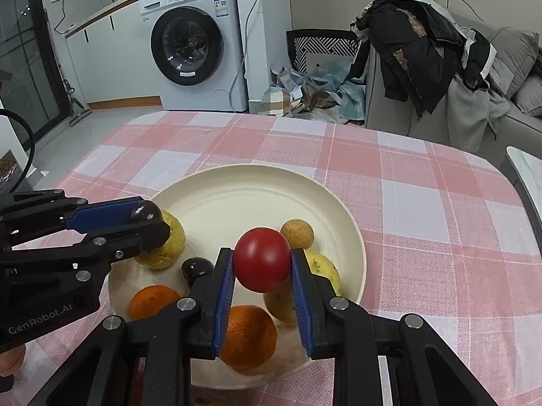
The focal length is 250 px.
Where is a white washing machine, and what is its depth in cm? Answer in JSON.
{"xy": [192, 60], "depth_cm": 121.8}
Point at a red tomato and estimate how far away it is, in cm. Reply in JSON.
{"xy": [262, 253], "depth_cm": 10.4}
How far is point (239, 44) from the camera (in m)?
1.07
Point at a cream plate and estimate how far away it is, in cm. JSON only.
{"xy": [217, 203], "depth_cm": 23.2}
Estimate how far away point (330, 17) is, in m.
1.22
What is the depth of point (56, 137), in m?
1.58
